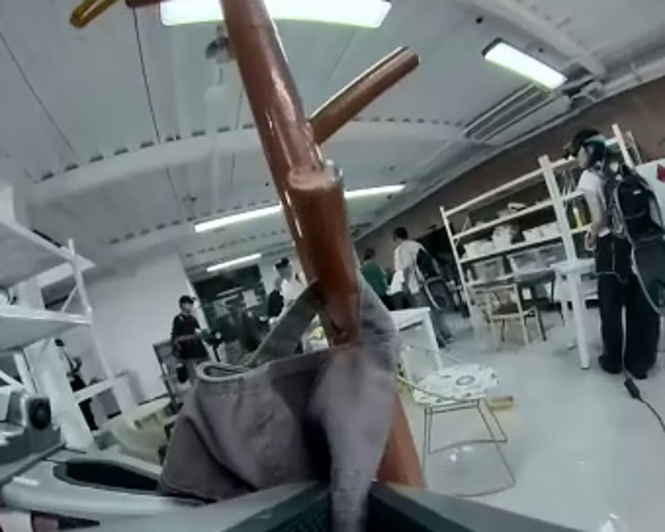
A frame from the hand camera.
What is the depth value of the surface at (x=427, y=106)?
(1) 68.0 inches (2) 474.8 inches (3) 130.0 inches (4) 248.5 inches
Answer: 3
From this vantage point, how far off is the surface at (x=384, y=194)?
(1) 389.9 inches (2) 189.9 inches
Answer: 2
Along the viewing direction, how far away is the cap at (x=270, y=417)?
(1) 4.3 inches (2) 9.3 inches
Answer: 1
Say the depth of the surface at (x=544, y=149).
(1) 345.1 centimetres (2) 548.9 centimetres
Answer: 1
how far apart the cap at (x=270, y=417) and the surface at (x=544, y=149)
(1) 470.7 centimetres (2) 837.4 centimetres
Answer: 1
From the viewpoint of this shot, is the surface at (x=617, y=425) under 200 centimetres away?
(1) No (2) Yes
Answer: 2
